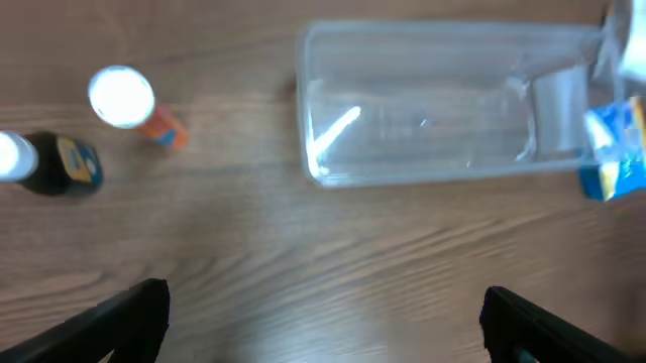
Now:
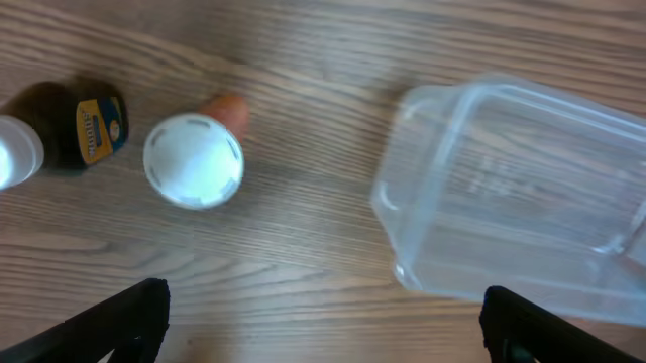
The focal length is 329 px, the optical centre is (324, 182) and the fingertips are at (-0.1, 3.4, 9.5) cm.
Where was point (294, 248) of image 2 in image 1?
[258, 233]
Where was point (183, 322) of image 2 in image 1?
[183, 334]
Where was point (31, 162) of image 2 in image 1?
[29, 156]
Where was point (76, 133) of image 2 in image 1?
[59, 155]
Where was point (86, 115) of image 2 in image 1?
[66, 147]
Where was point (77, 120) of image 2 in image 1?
[59, 147]
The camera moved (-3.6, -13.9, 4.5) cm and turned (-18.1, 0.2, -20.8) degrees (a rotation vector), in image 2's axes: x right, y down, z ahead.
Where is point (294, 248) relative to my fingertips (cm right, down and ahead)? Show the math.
In image 1: (258, 233)
Lens distortion: small
With the camera's turn undone = (258, 233) rotated by (18.1, -0.2, 20.8) degrees = (261, 103)
Parallax in y = 103 - 248 = -145 px
Pixels from centre = 103 - 182 = -79 px
Depth = (focal length × move down - pixels from centre × move ahead) / parallax = (329 × (-13.9) - (-79) × 4.5) / (-145) = (-4573.1 - (-355.5)) / (-145) = -4217.6 / (-145) = 29.1 cm
Right of the camera = (x - centre x) × depth / focal length = (294 - 324) × 29.1 / 329 = -2.7 cm
Down from the camera = (y - centre y) × depth / focal length = (248 - 182) × 29.1 / 329 = 5.8 cm
Offset = (right, down, depth) - fingertips = (-2.7, 5.8, 29.1) - (-0.1, 3.4, 9.5) = (-2.6, 2.4, 19.6) cm
Between the fingers? no
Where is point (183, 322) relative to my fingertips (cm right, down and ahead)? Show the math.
In image 1: (183, 334)
Lens distortion: small
With the camera's turn undone = (183, 334) rotated by (18.1, -0.2, 20.8) degrees = (167, 168)
Parallax in y = 168 - 322 = -154 px
Pixels from centre = 168 - 182 = -14 px
Depth = (focal length × move down - pixels from centre × move ahead) / parallax = (329 × (-13.9) - (-14) × 4.5) / (-154) = (-4573.1 - (-63)) / (-154) = -4510.1 / (-154) = 29.3 cm
Right of the camera ≈ -12.7 cm
Down from the camera ≈ 12.6 cm
Offset = (right, down, depth) - fingertips = (-12.7, 12.6, 29.3) - (-0.1, 3.4, 9.5) = (-12.6, 9.2, 19.8) cm
Between the fingers? no
